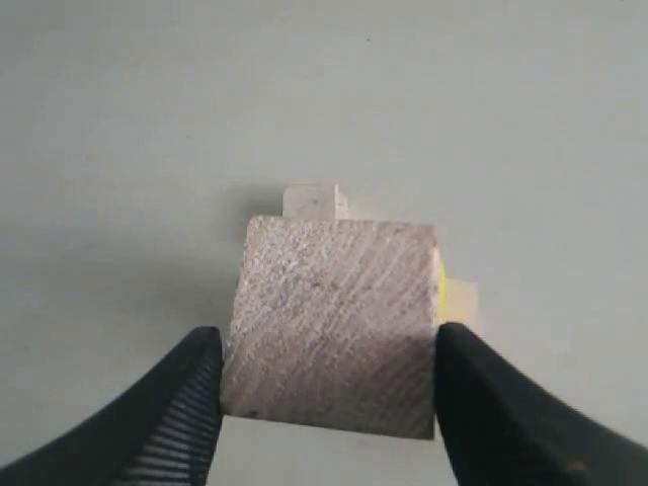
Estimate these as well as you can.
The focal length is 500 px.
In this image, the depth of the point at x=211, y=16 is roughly 0.51m.
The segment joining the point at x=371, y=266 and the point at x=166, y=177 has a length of 0.38m.
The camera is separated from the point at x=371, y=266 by 0.11m.
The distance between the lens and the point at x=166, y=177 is 0.46m.
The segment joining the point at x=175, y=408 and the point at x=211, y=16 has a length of 0.50m.
